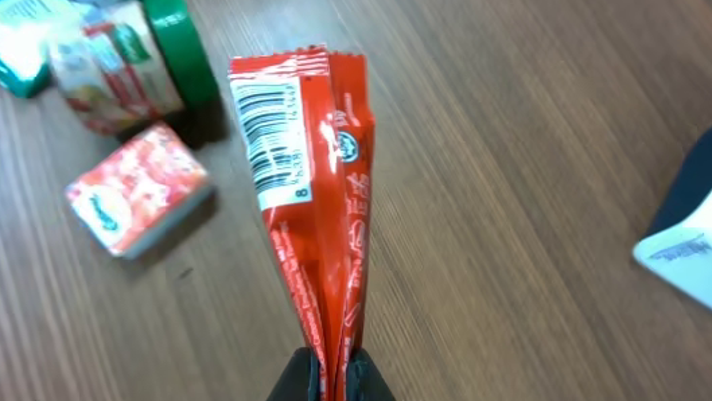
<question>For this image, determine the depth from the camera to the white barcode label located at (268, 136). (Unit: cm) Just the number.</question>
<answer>9.4</answer>
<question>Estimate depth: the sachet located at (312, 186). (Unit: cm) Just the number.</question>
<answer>9.2</answer>
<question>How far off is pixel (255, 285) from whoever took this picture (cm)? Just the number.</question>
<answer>27.3</answer>
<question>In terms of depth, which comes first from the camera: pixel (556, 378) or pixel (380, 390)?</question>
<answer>pixel (380, 390)</answer>
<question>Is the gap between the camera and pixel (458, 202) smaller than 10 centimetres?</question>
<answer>No.</answer>
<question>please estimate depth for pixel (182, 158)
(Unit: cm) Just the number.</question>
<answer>26.2</answer>
